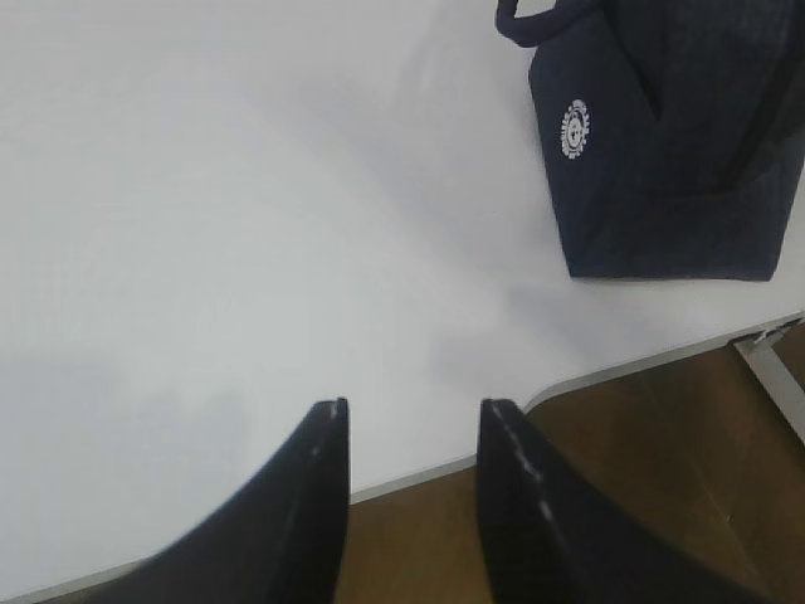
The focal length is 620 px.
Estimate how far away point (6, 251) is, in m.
0.41
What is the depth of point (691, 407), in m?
1.08
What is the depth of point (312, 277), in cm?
38.7
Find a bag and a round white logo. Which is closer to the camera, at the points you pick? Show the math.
Bag: pixel (669, 101), depth ≈ 27.2 cm
Round white logo: pixel (576, 118), depth ≈ 36.1 cm
Comparison: 27.2 < 36.1
Closer: bag
